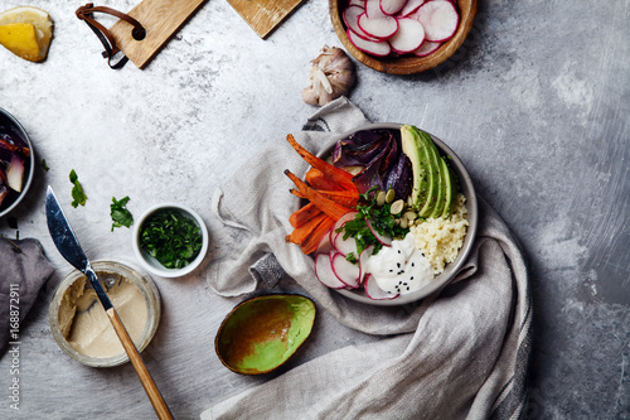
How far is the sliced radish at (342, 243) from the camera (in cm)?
79.3
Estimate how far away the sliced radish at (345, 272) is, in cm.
79.3
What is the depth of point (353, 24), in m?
0.829
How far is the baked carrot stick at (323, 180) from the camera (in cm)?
79.1
